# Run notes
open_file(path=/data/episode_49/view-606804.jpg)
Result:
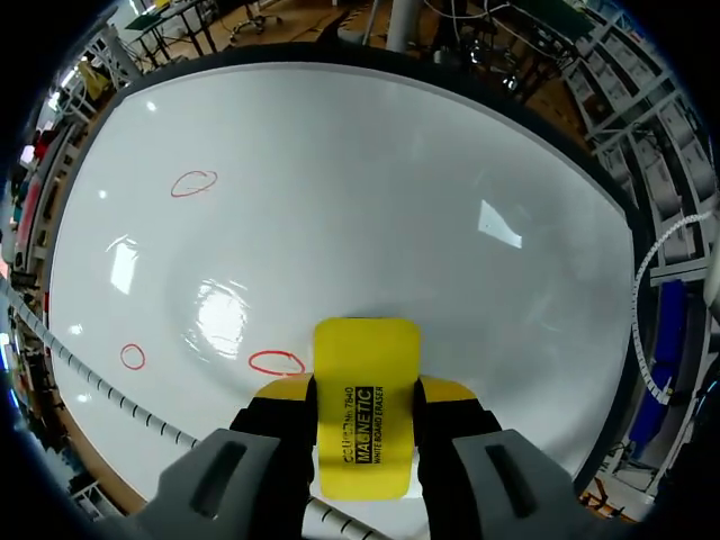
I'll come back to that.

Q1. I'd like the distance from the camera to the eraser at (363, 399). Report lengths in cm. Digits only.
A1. 9

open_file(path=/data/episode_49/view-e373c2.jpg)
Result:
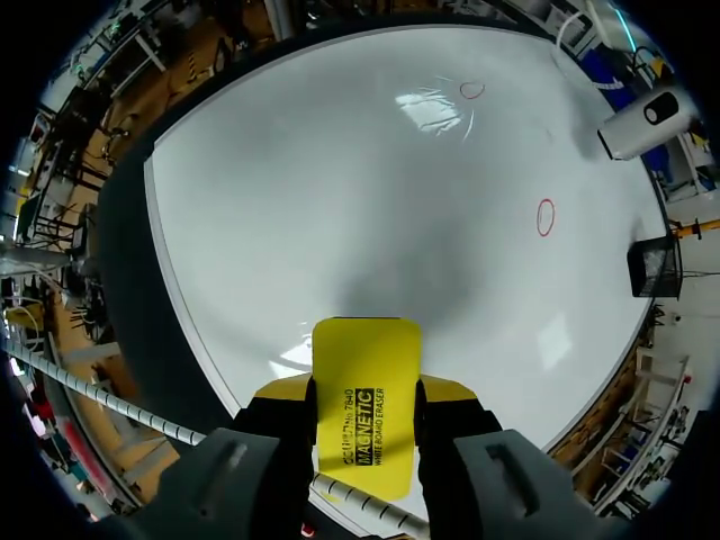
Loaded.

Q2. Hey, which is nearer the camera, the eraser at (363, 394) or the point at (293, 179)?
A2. eraser at (363, 394)

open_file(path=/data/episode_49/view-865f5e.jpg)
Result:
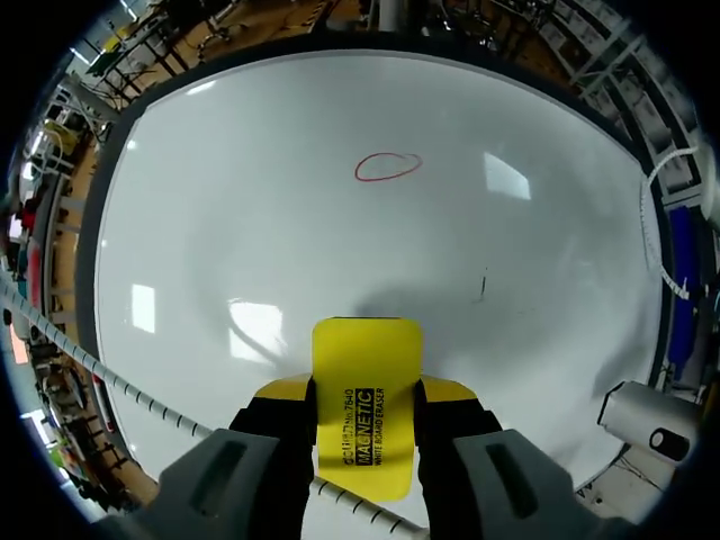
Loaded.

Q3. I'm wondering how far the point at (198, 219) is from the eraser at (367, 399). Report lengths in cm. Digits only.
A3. 18

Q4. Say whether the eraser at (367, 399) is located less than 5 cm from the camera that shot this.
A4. No.

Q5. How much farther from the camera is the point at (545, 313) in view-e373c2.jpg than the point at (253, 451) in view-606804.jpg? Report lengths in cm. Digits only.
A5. 13

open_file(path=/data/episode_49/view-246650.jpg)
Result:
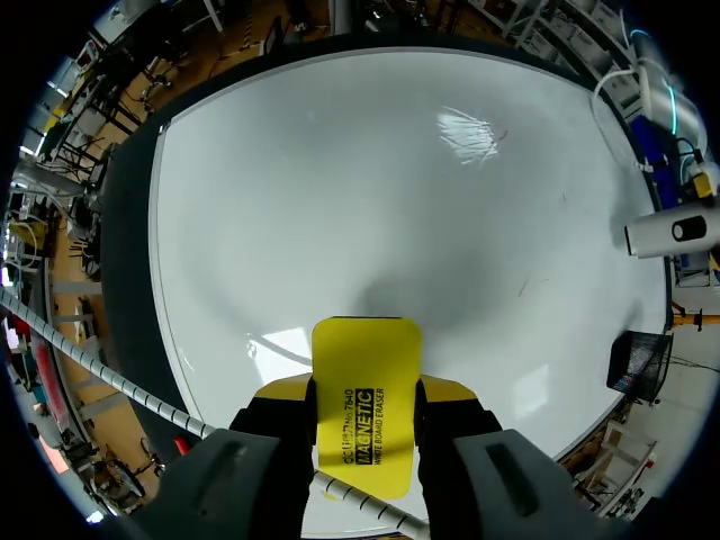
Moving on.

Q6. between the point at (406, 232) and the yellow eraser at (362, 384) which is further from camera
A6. point at (406, 232)

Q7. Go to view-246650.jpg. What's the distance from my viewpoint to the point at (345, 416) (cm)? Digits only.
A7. 9

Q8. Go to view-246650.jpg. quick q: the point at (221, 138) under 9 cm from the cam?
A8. No.

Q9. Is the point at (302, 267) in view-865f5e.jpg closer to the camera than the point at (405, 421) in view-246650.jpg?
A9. No.

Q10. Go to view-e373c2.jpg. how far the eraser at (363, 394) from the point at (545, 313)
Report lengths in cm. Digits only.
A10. 19

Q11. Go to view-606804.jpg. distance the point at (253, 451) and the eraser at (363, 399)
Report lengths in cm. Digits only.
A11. 5

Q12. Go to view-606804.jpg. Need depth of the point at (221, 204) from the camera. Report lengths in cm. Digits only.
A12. 14

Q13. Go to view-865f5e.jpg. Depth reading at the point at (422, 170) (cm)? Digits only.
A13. 16

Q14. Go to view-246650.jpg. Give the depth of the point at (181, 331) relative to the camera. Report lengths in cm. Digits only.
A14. 17

